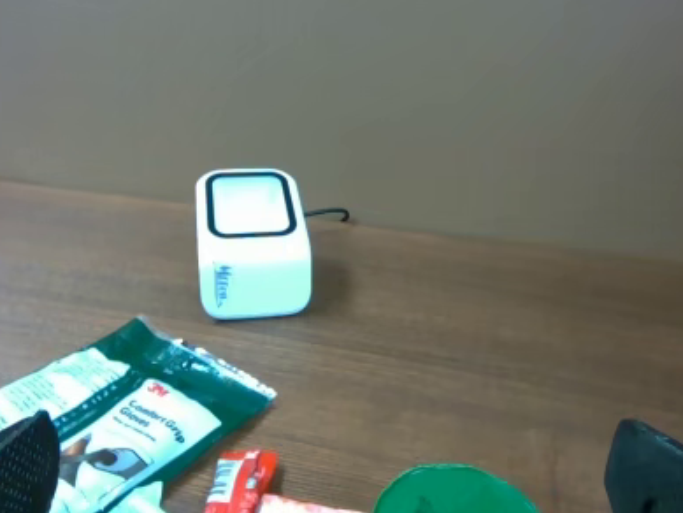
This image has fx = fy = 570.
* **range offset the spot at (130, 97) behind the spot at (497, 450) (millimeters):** 277
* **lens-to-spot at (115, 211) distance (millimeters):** 637
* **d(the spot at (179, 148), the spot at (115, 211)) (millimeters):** 102
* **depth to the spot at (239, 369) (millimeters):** 406
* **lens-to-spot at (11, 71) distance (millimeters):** 640
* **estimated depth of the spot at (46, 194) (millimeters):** 674
